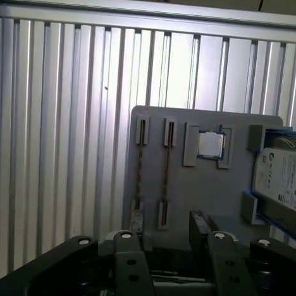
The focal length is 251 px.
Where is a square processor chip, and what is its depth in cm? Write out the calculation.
Pixel: (211, 143)
Opposite edges: (198, 143), (223, 146)
Apparent size = √((223 - 198)² + (146 - 143)²) = 25 px
Physical size ≈ 3.3 cm
Distance from the camera = focal length × physical size / apparent size = 251 × 3.3 / 25 = 33.1 cm
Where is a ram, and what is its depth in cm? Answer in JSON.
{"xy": [167, 174], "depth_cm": 33.7}
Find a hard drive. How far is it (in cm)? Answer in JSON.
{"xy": [291, 180], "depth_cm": 25.8}
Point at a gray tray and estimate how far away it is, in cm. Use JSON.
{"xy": [199, 187], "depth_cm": 34.3}
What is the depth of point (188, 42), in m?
0.33
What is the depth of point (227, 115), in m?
0.33
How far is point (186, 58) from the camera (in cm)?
33.4
